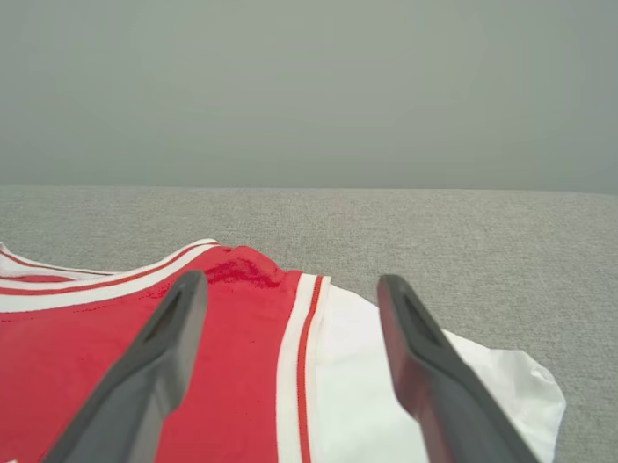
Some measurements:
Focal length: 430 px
<question>Is the separation between point (73, 61) and the camera under 80 centimeters? Answer yes or no.</question>
<answer>Yes</answer>
<question>What's the camera depth reading for point (462, 225) (centimeters)? Reply in plain English.</question>
<answer>In this image, the depth of point (462, 225) is roughly 32.0 centimeters.</answer>
<question>From where this photo was taken, how far away is point (229, 447) (centimeters)? Reply in plain English.</question>
<answer>By my estimate, point (229, 447) is 16.5 centimeters from the camera.</answer>
